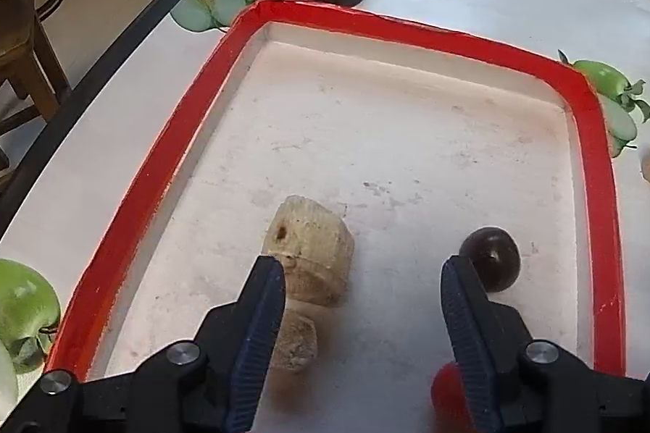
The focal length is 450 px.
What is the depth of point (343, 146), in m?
0.224
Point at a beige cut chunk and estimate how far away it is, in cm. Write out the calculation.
Position in the image: (309, 239)
Edges: (264, 239), (351, 260)
Size in pixels = √((351 - 264)² + (260 - 239)²) = 89 px
Real size ≈ 3.3 cm
Distance = focal length × real size / size in pixels = 450 × 3.3 / 89 = 16.7 cm
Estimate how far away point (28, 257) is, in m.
0.155
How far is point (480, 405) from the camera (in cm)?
7.4
